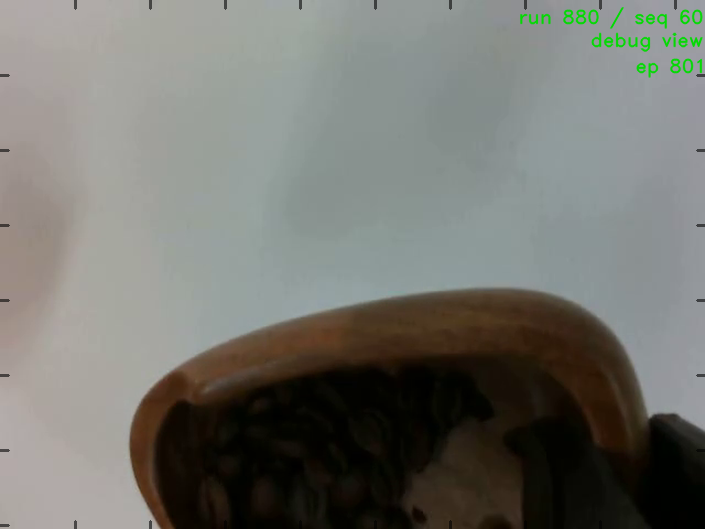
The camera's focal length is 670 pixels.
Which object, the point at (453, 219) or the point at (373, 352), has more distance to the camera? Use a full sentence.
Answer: Of the point at (453, 219) and the point at (373, 352), the one sitting further away is the point at (453, 219).
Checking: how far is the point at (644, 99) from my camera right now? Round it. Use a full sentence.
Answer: By my estimate, the point at (644, 99) is 12 inches from the camera.
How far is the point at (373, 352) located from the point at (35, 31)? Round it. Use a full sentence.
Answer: The direct distance between the point at (373, 352) and the point at (35, 31) works out to 12 inches.
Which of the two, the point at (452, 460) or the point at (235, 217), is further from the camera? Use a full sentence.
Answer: Measured from the camera, the farther of the point at (452, 460) and the point at (235, 217) is the point at (235, 217).
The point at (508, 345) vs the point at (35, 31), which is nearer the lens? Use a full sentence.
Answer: Weighing the point at (508, 345) against the point at (35, 31) for camera distance, the nearer is the point at (508, 345).
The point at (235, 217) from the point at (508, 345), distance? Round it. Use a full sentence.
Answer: The distance separating the point at (235, 217) and the point at (508, 345) is roughly 10 inches.
